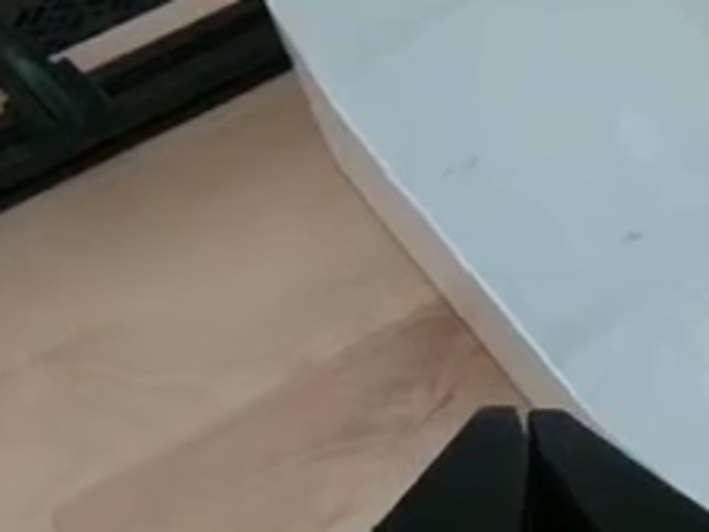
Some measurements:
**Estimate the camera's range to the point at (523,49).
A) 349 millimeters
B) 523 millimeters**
A

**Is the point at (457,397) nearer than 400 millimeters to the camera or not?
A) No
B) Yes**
B

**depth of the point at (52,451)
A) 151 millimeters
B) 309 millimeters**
B

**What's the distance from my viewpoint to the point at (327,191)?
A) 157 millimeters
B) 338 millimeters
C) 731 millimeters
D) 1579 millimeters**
B

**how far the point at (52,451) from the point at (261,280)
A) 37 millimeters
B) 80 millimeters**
B

